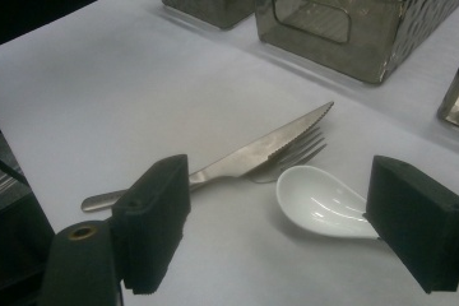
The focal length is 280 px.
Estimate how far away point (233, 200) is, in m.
0.200
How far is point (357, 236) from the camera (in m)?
0.162
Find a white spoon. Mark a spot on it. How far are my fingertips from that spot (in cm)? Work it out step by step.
Where the fingertips would meet: pixel (275, 174), depth ≈ 11.2 cm
White spoon: pixel (318, 203), depth ≈ 17.5 cm
Ahead = object depth - fingertip depth = 17.5 - 11.2 = 6.3 cm
Right of the fingertips ≈ 3.2 cm
Down from the fingertips ≈ 2.3 cm
Straight-line distance = √(ahead² + right² + down²) = √(6.3² + 3.2² + 2.3²) = 7.4 cm
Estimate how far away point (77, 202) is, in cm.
22.0
